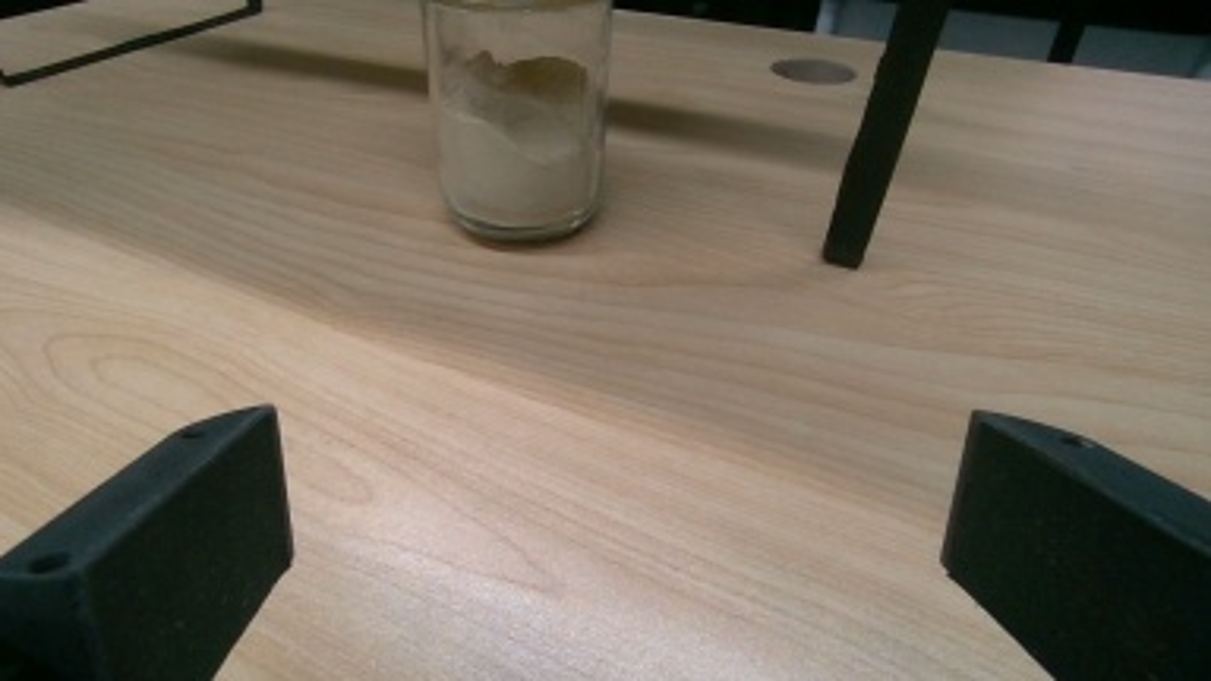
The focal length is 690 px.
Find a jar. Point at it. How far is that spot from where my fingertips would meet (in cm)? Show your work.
Where the fingertips would meet: pixel (608, 418), depth: about 11.2 cm
Jar: pixel (518, 121), depth: about 21.4 cm
Ahead = object depth - fingertip depth = 21.4 - 11.2 = 10.2 cm
Right of the fingertips: about -2.0 cm
Down from the fingertips: about -8.7 cm
Total distance = sqrt(ahead^2 + right^2 + down^2) = sqrt(10.2^2 + (-2.0)^2 + (-8.7)^2) = 13.6 cm
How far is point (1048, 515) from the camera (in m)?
0.07
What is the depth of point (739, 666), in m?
0.13
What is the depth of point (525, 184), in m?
0.23
